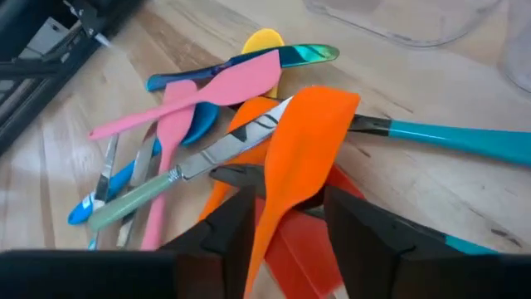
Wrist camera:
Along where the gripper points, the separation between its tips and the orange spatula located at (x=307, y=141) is 1.6 inches.
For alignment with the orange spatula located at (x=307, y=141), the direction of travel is right.
